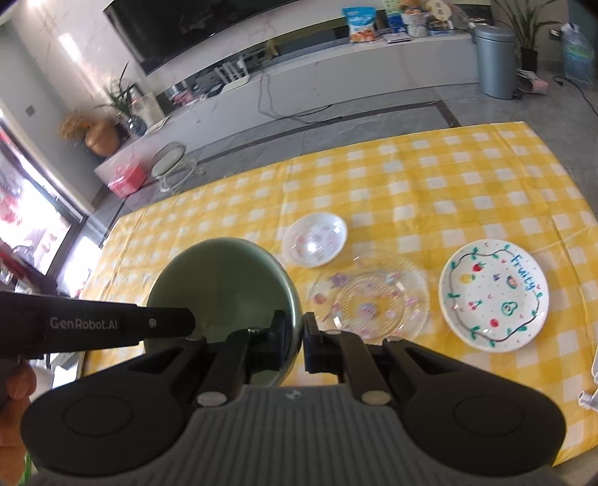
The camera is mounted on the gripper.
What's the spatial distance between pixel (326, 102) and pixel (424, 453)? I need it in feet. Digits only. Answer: 5.9
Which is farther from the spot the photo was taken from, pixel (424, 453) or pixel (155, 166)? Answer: pixel (155, 166)
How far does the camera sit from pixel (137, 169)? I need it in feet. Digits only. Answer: 6.4
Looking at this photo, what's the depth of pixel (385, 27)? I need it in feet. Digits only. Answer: 4.2
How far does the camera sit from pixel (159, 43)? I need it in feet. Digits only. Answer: 4.4
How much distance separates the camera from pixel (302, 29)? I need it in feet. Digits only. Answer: 4.5
